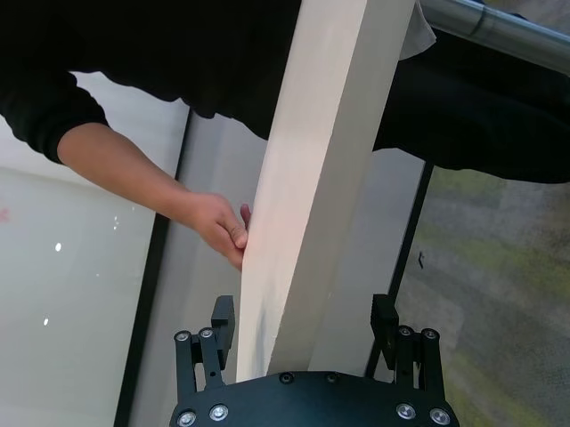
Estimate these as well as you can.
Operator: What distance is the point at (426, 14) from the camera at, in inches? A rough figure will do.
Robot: 12
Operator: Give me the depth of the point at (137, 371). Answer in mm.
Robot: 1377
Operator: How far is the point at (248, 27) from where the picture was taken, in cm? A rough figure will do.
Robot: 48
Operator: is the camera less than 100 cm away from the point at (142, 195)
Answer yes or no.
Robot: Yes
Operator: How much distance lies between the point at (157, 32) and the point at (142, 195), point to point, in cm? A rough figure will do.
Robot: 22
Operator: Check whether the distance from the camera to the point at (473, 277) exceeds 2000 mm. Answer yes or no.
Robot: No
